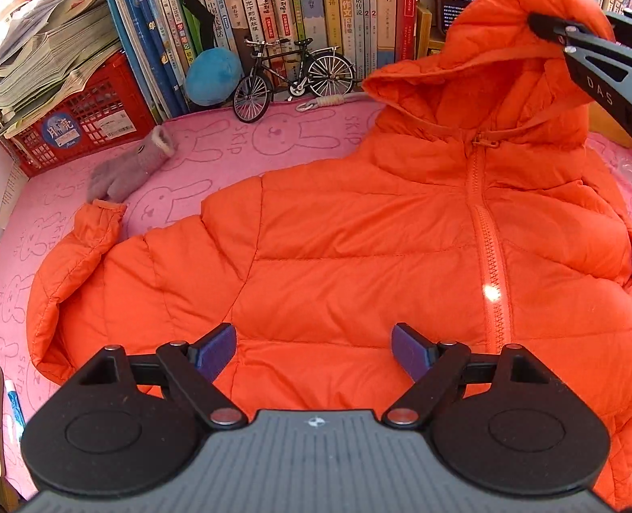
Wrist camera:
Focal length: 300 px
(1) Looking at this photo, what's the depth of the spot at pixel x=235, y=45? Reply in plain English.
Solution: The z-distance from the camera to the spot at pixel x=235, y=45 is 11.8 inches.
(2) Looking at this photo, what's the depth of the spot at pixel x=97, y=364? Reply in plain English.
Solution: The z-distance from the camera to the spot at pixel x=97, y=364 is 2.9 inches.
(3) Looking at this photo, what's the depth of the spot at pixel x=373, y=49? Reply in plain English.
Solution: The z-distance from the camera to the spot at pixel x=373, y=49 is 12.6 inches.
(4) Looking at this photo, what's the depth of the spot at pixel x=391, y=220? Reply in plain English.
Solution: The z-distance from the camera to the spot at pixel x=391, y=220 is 8.9 inches.
